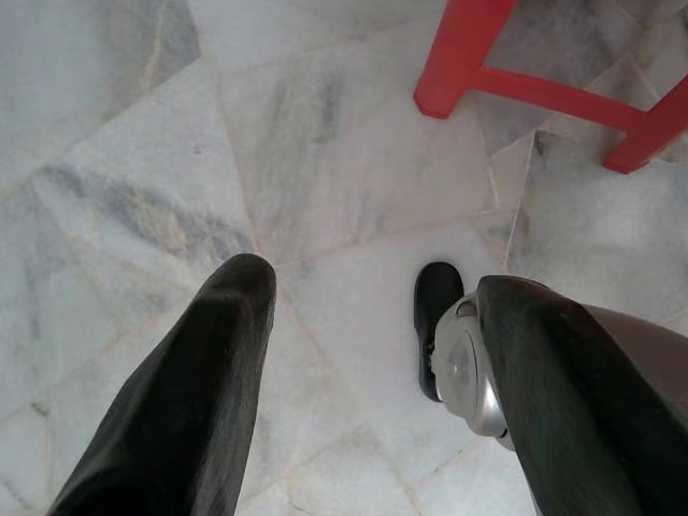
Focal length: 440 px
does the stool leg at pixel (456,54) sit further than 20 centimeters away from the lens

yes

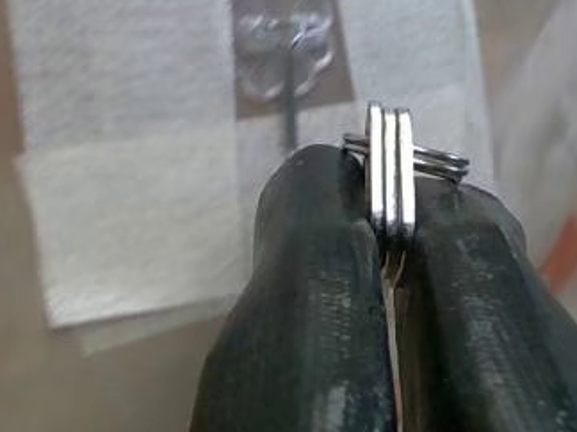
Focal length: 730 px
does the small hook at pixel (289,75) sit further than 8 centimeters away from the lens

yes

